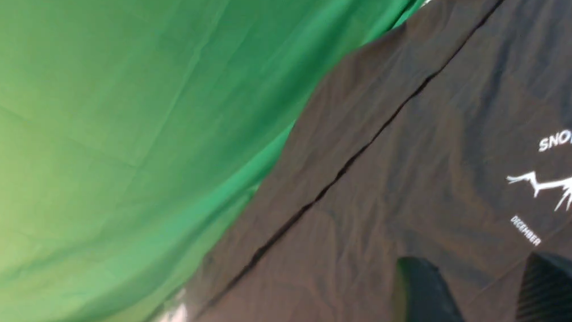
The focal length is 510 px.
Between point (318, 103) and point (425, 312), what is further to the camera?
point (318, 103)

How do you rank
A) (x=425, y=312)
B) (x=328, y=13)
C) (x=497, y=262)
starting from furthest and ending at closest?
(x=328, y=13)
(x=497, y=262)
(x=425, y=312)

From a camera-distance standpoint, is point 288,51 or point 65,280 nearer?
point 288,51

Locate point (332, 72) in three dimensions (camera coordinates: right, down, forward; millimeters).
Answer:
(63, -120, 695)

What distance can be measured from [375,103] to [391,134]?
0.072 meters

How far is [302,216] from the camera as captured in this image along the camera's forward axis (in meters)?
0.637

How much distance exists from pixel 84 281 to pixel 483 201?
67.3 cm

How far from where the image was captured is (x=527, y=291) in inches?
4.19

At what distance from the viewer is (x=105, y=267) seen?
831 mm

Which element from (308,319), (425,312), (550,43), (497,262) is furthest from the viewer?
(308,319)

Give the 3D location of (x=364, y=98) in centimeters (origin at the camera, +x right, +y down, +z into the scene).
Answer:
(9.9, -7.8, 64.4)

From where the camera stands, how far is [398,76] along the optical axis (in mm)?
602

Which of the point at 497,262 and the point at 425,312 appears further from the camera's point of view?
the point at 497,262

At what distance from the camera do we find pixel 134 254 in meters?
0.816

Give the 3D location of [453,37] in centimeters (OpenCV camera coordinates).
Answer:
(17.5, -12.9, 53.9)

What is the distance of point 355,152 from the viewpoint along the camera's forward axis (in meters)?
0.594

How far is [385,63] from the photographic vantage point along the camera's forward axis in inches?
25.48

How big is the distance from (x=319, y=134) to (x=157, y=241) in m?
0.311

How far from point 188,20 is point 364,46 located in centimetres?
22.6

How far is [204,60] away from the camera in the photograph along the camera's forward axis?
66.9 cm

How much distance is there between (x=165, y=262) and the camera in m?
0.831

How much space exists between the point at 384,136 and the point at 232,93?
0.231m

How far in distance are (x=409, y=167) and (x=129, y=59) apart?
0.385 m
